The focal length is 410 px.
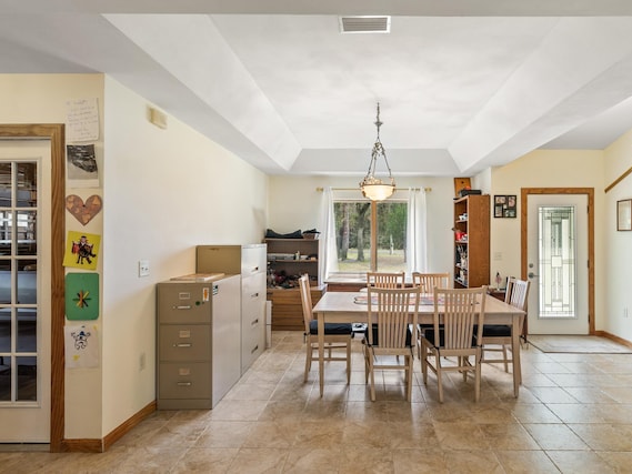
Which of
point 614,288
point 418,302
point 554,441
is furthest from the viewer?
point 614,288

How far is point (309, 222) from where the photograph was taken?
7.00 m

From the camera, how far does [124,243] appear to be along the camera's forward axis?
2.91 meters

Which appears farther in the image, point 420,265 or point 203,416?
point 420,265

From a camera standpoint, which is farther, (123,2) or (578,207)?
(578,207)

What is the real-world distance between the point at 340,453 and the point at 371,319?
1172 millimetres

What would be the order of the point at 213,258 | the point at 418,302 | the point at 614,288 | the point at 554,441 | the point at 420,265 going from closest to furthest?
1. the point at 554,441
2. the point at 418,302
3. the point at 213,258
4. the point at 614,288
5. the point at 420,265

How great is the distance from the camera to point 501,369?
4.33 m

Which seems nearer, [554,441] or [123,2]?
[123,2]

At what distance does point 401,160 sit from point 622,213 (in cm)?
299

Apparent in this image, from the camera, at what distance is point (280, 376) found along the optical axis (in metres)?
4.15

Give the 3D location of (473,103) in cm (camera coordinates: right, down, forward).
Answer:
(162, -136, 414)

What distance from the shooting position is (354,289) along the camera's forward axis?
254 inches

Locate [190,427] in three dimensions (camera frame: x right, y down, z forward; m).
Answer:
(-0.93, 1.41, 3.06)

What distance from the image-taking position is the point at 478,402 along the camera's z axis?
3454 mm

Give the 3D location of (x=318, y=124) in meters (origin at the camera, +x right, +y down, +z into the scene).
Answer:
(0.03, -1.38, 5.06)

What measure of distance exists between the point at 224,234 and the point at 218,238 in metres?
0.22

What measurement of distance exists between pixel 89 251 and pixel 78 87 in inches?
42.0

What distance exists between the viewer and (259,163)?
581 centimetres

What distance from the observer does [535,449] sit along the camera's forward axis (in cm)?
268

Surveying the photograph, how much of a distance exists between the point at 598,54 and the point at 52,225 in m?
3.69

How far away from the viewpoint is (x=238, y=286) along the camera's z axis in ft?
13.4

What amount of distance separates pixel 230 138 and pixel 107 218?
1884 mm
